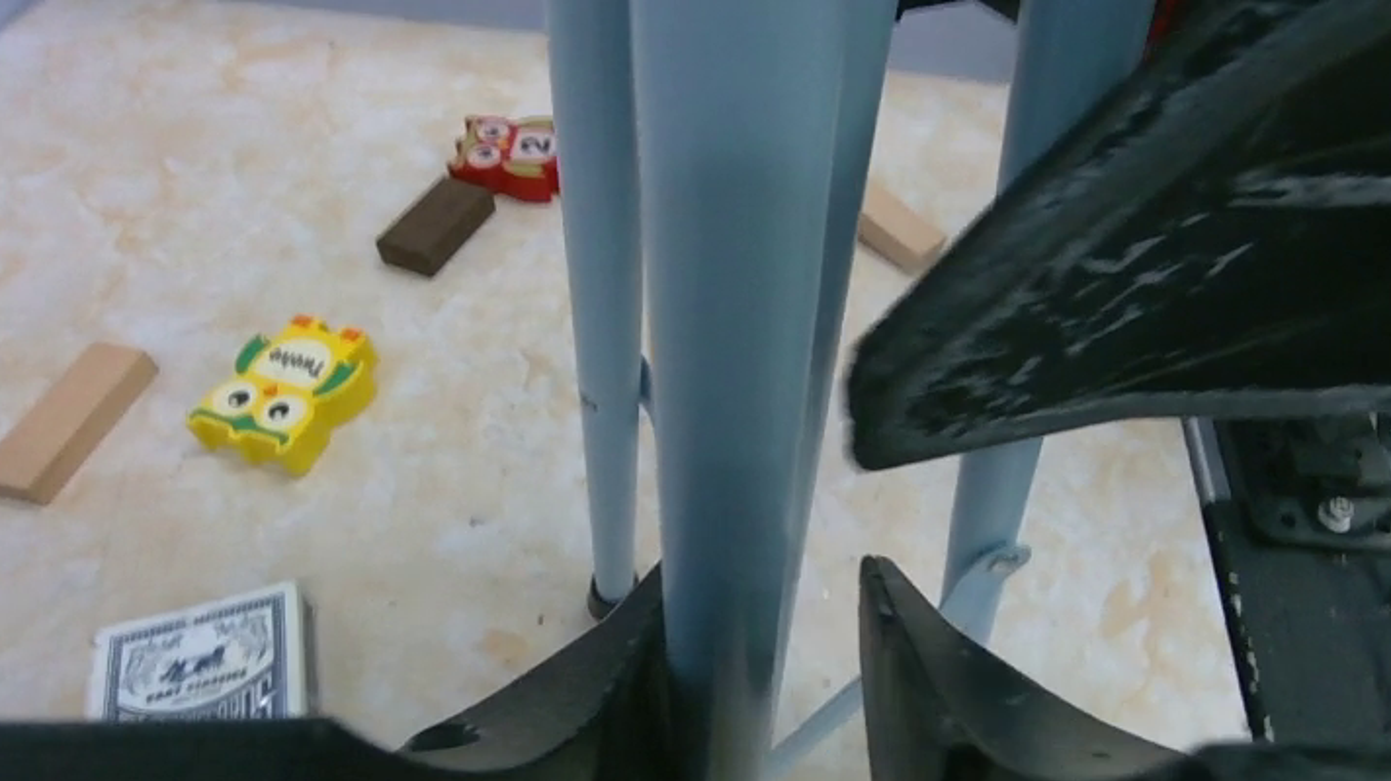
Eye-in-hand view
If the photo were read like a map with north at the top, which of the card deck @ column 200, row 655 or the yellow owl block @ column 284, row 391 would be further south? The card deck
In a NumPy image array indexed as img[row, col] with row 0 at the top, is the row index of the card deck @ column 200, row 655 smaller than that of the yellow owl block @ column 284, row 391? No
